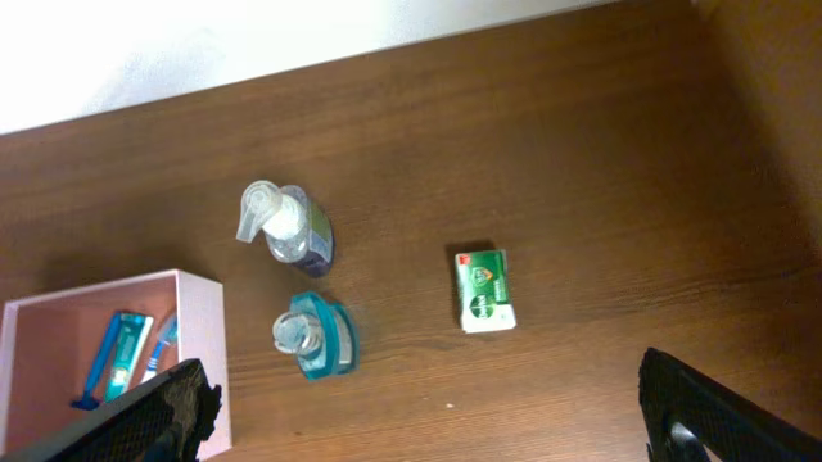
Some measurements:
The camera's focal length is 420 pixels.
Operator: Should the TCP slide left or right to align with the teal mouthwash bottle at pixel <315, 334>? Format: JSON
Robot: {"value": "left"}
Operator: Should the TCP slide left or right to align with the green soap packet at pixel <486, 316>? Format: JSON
Robot: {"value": "right"}
Operator: gripper pushed 30 cm where it points... still short of the teal mouthwash bottle at pixel <315, 334>? Format: JSON
Robot: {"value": false}
Operator: How far should the end effector advance along its axis to be level with the green soap packet at pixel <486, 316>? Report lengths in cm. Format: JSON
Robot: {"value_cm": 29.9}
